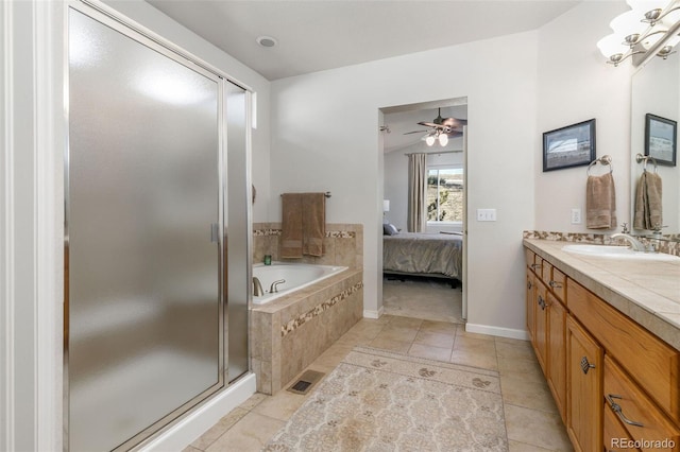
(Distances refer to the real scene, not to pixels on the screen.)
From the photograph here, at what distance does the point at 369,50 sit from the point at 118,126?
249cm

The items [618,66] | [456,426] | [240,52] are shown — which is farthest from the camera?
[240,52]

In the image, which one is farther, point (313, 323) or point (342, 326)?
point (342, 326)

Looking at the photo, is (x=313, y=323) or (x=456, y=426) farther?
(x=313, y=323)

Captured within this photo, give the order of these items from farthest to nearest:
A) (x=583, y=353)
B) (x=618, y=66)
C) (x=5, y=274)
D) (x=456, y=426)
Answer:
(x=618, y=66) → (x=456, y=426) → (x=583, y=353) → (x=5, y=274)

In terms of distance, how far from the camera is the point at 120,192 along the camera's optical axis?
4.05 ft

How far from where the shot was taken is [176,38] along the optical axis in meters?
2.58

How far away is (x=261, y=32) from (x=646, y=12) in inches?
102

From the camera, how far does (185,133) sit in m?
1.51

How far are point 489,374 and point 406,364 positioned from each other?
1.80 feet

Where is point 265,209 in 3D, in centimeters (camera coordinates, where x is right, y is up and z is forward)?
(-87, 19, 369)

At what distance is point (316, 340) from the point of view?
237 cm

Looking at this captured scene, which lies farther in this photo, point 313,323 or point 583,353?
point 313,323

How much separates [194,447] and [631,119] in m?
3.26

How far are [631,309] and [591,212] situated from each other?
75.2 inches

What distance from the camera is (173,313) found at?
4.79ft

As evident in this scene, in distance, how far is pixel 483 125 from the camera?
284 centimetres

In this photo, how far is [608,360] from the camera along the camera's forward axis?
3.16 ft

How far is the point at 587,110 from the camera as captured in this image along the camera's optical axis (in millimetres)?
2416

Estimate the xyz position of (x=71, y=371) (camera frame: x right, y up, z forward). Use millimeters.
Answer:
(-906, -493, 1072)

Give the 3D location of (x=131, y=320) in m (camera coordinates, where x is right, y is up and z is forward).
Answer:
(-0.84, -0.38, 1.27)

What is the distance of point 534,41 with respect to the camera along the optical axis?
2.69 metres

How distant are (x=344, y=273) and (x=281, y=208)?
1148 mm
